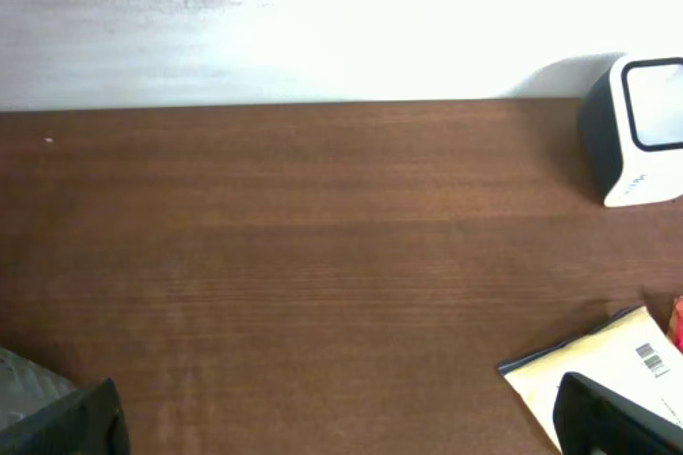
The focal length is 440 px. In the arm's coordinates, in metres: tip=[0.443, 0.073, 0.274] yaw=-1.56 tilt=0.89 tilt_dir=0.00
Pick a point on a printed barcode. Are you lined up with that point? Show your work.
Printed barcode: at (645, 351)
Where the gripper would land, going straight down: (336, 436)
Gap right in the picture ~ 0.246 m
Gap up in the picture ~ 0.061 m
Picture right, in the arm's axes = (cos(yaw), sin(yaw)) = (cos(-1.56), sin(-1.56)) = (0.011, -1.000)
Picture up, in the arm's axes = (-sin(yaw), cos(yaw)) = (1.000, 0.011)
Move = gap right * picture right + gap up * picture up = 0.246 * (0.011, -1.000) + 0.061 * (1.000, 0.011) = (0.064, -0.245) m
Target = tip + move = (0.443, 0.073) + (0.064, -0.245) = (0.507, -0.172) m
Distance to move = sqrt(0.064**2 + (-0.245)**2) = 0.253 m
Lined up (within 0.02 m)? 0.253 >= 0.02, so no
